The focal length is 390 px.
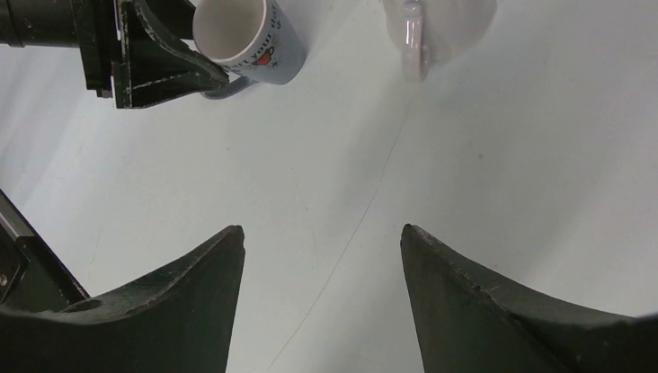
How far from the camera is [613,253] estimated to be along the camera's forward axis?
0.843 feet

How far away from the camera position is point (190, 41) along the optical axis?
39.0 cm

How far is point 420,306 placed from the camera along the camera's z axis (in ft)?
0.40

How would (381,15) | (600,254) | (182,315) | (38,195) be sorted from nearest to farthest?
(182,315)
(600,254)
(381,15)
(38,195)

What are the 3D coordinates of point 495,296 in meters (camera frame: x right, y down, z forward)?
(0.034, 0.023, 0.080)

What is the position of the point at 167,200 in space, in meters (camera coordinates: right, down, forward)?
(-0.172, 0.015, 0.407)

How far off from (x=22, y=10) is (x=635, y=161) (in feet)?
1.28

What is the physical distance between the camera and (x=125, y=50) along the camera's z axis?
0.771ft

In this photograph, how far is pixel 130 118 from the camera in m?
0.44

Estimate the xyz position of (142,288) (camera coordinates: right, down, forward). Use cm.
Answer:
(-4.1, 2.2, 8.5)

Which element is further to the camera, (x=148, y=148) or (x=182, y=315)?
(x=148, y=148)

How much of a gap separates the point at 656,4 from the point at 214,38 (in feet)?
1.04

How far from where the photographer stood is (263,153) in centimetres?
36.8

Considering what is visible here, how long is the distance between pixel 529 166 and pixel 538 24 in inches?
4.23

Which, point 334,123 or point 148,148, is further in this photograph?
point 148,148

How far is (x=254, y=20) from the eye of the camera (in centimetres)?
31.4

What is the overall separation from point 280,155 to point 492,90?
0.19m

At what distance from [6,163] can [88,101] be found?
173mm

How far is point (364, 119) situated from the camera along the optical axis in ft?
1.09

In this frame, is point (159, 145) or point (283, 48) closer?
point (283, 48)

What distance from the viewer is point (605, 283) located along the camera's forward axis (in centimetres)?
25.7

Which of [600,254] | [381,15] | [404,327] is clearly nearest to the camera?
[600,254]

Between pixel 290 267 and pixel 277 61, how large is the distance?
0.586 ft
